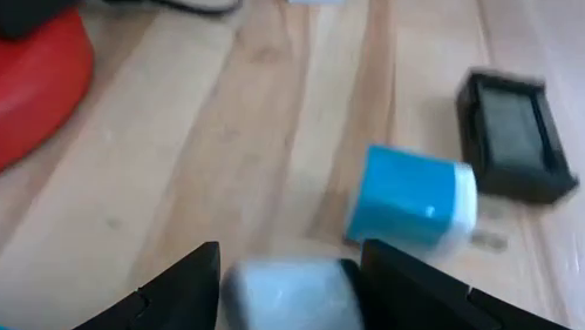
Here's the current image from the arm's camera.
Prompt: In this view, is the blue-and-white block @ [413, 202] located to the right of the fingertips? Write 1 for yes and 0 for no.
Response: 1

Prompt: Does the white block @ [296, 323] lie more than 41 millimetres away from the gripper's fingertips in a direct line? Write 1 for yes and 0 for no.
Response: 0

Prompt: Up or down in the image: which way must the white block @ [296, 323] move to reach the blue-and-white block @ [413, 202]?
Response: Up.

